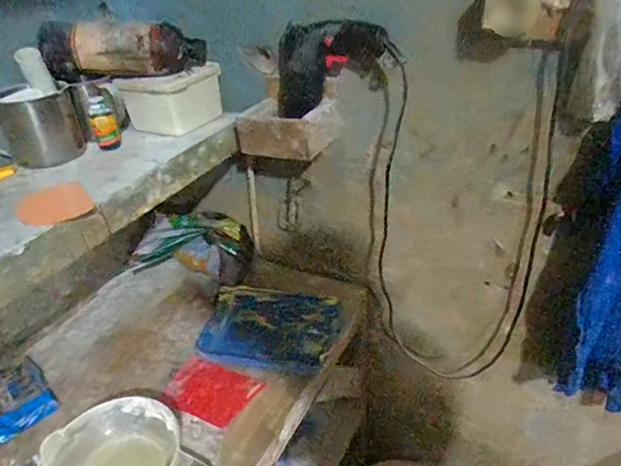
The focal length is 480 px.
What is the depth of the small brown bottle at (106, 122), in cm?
79.2
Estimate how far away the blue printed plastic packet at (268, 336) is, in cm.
89.6
